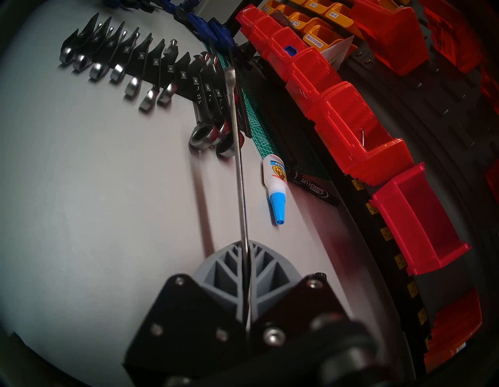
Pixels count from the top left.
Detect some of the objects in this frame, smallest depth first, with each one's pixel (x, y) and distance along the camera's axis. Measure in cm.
- red plastic bin: [361, 146]; 19.4 cm
- white glue bottle: [275, 179]; 23.7 cm
- red plastic bin: [311, 77]; 30.3 cm
- red plastic bin: [280, 59]; 30.6 cm
- green cutting mat: [263, 141]; 32.6 cm
- yellow plastic bin: [339, 13]; 33.3 cm
- red plastic bin: [266, 26]; 38.1 cm
- yellow plastic bin: [319, 36]; 40.1 cm
- red plastic bin: [247, 16]; 42.5 cm
- yellow plastic bin: [299, 20]; 44.4 cm
- yellow plastic bin: [287, 11]; 48.6 cm
- yellow plastic bin: [271, 5]; 53.0 cm

